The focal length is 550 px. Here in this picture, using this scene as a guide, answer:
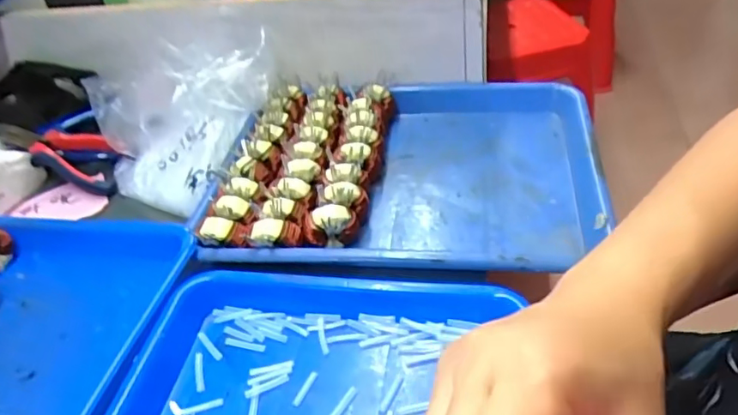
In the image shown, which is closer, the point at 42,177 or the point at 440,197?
the point at 440,197

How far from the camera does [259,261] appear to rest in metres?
0.408

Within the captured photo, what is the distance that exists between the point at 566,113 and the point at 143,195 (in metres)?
0.409

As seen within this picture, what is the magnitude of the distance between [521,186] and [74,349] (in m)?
0.371

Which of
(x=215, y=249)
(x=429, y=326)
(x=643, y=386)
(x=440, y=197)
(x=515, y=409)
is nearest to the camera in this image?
(x=515, y=409)

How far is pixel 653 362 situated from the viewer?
0.209 metres

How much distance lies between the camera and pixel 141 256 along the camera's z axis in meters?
0.439

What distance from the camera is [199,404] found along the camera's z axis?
0.349 meters

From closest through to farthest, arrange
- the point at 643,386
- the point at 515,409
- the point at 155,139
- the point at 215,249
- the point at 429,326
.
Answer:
the point at 515,409 < the point at 643,386 < the point at 429,326 < the point at 215,249 < the point at 155,139

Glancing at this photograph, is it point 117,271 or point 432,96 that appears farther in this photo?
point 432,96

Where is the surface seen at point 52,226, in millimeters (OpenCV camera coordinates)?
(-269, 16, 468)

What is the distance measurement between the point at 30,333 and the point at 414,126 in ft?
1.246

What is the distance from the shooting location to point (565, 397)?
0.582 ft

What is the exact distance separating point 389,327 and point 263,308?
0.303 ft

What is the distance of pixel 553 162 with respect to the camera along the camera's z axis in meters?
0.495

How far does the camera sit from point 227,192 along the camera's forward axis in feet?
1.492

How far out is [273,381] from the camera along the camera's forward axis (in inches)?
13.96

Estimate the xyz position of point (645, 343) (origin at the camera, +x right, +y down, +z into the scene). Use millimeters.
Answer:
(108, 53, 214)

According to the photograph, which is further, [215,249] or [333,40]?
[333,40]

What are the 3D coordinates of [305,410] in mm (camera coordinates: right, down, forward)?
(-39, 125, 339)

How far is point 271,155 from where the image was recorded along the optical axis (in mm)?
499

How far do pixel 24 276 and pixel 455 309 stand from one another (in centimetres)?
35.0

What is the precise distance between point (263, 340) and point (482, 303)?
15.1cm
